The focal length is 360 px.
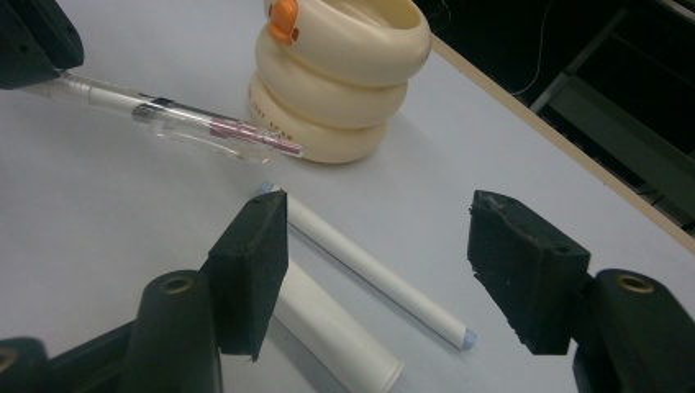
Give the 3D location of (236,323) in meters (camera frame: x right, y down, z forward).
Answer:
(-0.022, 0.025, 0.069)

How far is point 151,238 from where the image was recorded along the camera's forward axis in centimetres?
17.5

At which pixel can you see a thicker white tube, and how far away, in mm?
(331, 336), 153 mm

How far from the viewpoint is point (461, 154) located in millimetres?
315

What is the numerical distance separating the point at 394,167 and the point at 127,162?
0.576 feet

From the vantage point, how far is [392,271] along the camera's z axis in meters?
0.201

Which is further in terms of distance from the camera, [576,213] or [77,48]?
[576,213]

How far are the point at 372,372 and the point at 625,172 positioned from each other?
2.017m

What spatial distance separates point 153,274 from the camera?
0.165 meters

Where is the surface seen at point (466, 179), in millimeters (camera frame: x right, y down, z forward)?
(99, -14, 295)

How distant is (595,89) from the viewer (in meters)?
1.412

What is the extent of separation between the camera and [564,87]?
57.00 inches

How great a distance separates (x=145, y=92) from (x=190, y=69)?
4.3 cm

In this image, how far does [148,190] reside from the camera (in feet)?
0.626

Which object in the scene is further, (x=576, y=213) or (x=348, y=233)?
(x=576, y=213)

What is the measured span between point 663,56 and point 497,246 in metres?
1.670

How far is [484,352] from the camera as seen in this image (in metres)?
0.199

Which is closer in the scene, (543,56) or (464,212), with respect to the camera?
(464,212)

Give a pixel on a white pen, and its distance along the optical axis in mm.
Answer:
(369, 267), 197 mm
